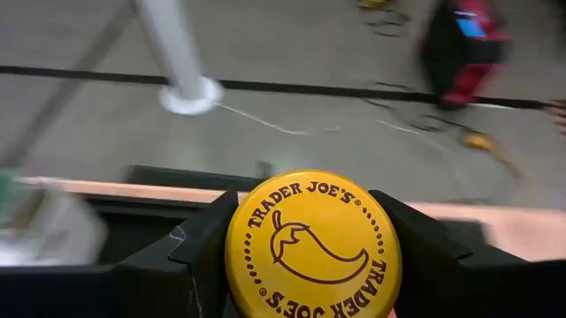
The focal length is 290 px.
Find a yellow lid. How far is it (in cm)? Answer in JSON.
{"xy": [313, 255], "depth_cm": 7.5}
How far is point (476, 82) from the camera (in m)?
1.308
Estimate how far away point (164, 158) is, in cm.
136.0
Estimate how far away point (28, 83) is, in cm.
167.4
